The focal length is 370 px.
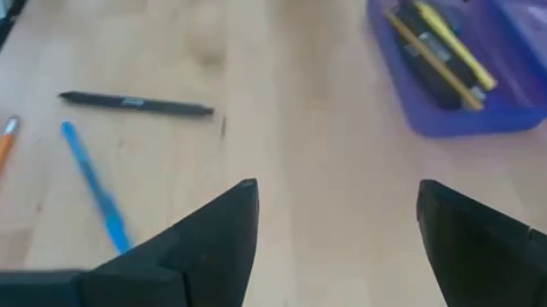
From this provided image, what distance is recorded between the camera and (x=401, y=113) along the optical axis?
341 millimetres

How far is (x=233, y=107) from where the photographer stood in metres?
0.350

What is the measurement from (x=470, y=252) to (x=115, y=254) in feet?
0.836

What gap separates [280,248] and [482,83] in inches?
10.09

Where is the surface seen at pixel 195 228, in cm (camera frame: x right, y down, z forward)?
(-1.5, 1.5, 7.6)

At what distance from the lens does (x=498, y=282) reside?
6.7cm

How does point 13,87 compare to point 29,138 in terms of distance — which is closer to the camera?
point 29,138

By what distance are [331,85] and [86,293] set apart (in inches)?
13.55

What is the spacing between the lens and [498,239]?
67 mm

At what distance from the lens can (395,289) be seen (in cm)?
25.1

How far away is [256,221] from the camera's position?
10.4 centimetres

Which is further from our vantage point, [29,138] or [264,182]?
[29,138]

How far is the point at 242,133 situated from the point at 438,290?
197 mm

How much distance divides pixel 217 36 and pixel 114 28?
4.49 inches

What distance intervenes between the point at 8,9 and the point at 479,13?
537 millimetres

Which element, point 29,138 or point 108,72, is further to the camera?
point 108,72

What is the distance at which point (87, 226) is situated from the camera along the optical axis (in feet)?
0.943

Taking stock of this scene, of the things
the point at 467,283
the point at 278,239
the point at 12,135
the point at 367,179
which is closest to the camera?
the point at 467,283

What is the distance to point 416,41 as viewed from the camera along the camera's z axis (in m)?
0.383

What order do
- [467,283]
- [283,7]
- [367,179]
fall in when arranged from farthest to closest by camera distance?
1. [283,7]
2. [367,179]
3. [467,283]

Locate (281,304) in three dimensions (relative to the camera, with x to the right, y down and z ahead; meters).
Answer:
(0.006, 0.099, 0.250)

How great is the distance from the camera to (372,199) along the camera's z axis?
291 mm

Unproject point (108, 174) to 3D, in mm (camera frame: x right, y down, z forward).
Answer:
(-131, 17, 312)
